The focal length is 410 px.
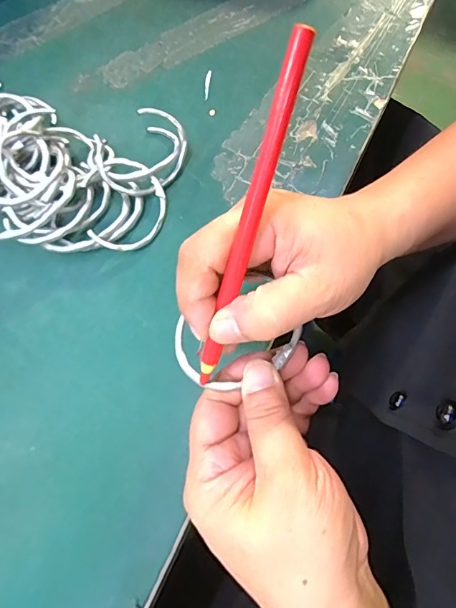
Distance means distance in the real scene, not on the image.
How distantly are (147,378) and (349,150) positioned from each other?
22.0cm

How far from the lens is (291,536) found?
0.615 feet

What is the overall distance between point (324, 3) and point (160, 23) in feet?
0.514

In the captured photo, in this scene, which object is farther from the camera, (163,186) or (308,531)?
(163,186)

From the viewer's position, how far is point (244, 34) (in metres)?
0.334

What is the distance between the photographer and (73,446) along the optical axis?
303 millimetres

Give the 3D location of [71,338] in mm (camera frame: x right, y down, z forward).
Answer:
(-102, 16, 317)

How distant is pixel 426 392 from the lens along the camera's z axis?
0.676 feet

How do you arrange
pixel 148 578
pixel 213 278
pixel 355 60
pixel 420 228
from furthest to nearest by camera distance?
pixel 355 60 → pixel 148 578 → pixel 420 228 → pixel 213 278

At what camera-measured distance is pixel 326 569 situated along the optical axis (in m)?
0.186

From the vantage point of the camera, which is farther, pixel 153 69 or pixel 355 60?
pixel 153 69

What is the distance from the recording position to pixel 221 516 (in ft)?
0.654

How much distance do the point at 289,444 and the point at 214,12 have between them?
1.199ft

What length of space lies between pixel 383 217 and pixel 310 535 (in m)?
0.141

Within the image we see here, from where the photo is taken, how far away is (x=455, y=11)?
3.375 feet

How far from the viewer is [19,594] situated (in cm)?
29.4

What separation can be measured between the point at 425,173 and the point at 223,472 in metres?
0.185

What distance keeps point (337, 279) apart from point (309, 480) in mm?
84

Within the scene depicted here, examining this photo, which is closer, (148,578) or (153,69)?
(148,578)

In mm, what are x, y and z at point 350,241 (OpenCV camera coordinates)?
(58, -30, 185)

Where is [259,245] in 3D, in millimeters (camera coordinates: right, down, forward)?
(15, -28, 184)

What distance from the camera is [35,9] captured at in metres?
0.384

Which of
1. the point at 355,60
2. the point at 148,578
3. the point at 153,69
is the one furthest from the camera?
the point at 153,69
